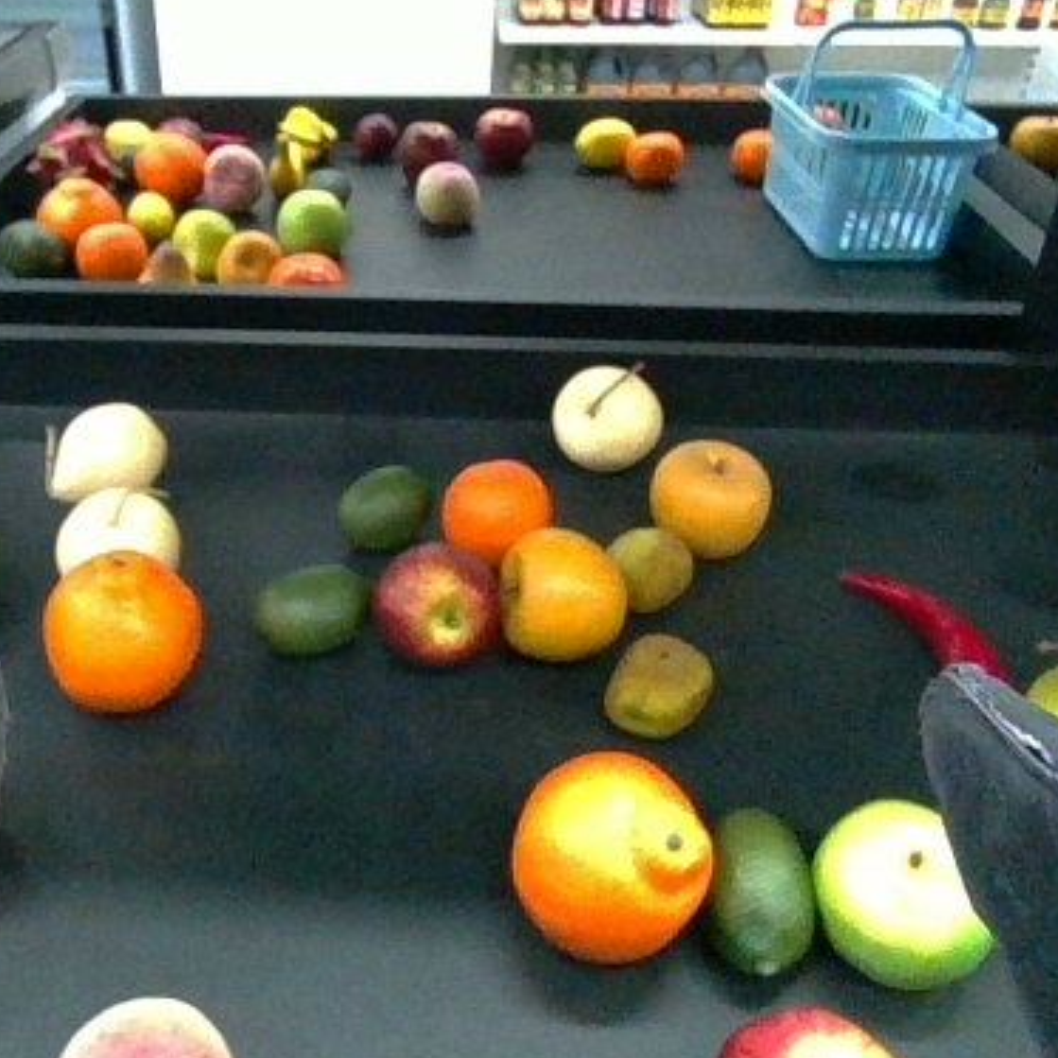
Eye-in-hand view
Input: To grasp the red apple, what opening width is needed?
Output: 80 millimeters
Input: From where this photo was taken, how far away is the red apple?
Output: 717 millimeters
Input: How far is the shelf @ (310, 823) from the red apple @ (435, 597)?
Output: 162 millimeters
